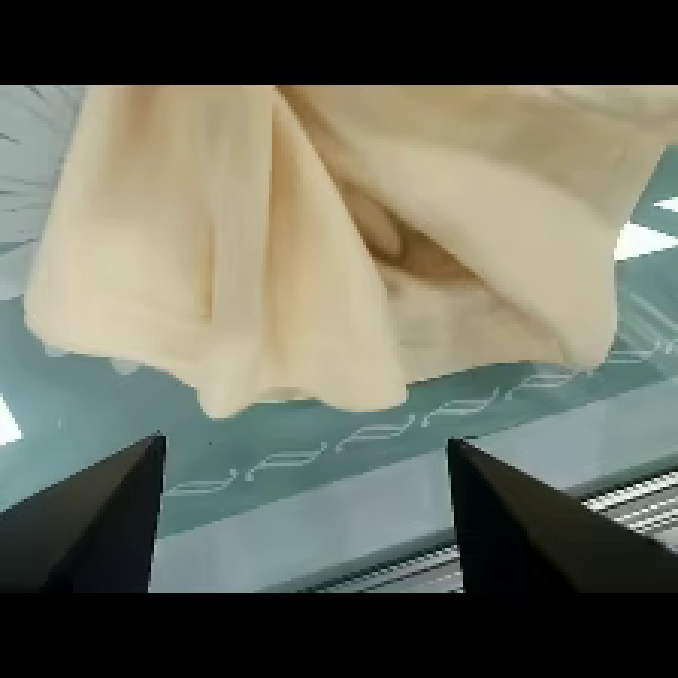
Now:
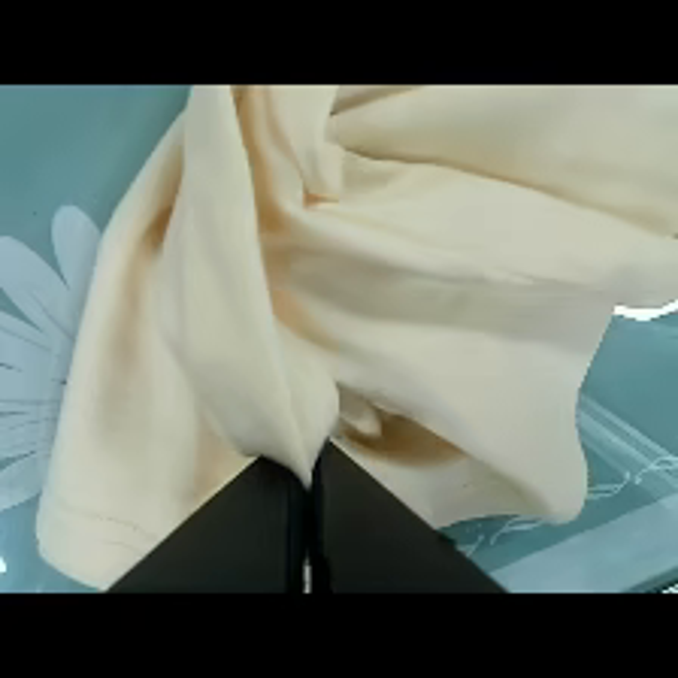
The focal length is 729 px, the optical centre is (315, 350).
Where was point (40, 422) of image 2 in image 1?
[44, 207]
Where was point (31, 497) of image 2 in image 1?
[32, 291]
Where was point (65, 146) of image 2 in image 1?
out of view
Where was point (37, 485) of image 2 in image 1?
[39, 279]
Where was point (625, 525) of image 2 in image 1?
[647, 396]
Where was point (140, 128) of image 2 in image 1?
out of view
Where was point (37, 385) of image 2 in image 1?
[40, 165]
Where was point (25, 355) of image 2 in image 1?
[28, 127]
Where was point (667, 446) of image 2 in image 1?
out of view
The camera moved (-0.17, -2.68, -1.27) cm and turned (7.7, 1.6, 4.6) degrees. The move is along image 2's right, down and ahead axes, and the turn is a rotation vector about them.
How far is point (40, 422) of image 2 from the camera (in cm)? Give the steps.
Same point in image 1: (44, 207)
Lens distortion: small
Corrected for the turn = (44, 207) rotated by (-7.7, -1.6, -4.6) degrees = (18, 328)
Disparity in y = 328 - 422 = -94 px
Pixels from centre = 328 - 350 = -22 px
Depth = (focal length * move down - pixels from centre * move ahead) / disparity = (729 * (-2.68) - (-22) * (-1.27)) / (-94) = (-1953.72 - 27.94) / (-94) = -1981.66 / (-94) = 21.1 cm
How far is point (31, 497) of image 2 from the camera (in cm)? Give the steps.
Same point in image 1: (32, 291)
Lens distortion: small
Corrected for the turn = (32, 291) rotated by (-7.7, -1.6, -4.6) degrees = (8, 413)
Disparity in y = 413 - 497 = -84 px
Pixels from centre = 413 - 350 = 63 px
Depth = (focal length * move down - pixels from centre * move ahead) / disparity = (729 * (-2.68) - 63 * (-1.27)) / (-84) = (-1953.72 - (-80.01)) / (-84) = -1873.71 / (-84) = 22.3 cm
